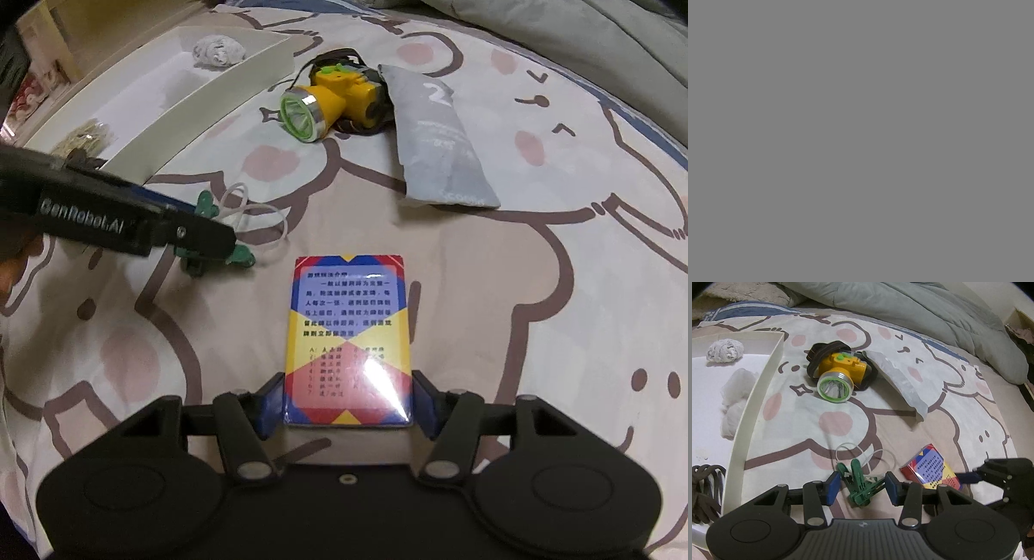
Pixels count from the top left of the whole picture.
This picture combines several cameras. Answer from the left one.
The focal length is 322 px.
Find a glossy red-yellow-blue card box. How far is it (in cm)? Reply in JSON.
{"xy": [349, 340], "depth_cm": 13.9}
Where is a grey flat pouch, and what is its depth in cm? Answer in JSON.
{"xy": [438, 138], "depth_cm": 18.6}
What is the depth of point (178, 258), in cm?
19.5
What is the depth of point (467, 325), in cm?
16.7
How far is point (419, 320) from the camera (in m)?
0.171
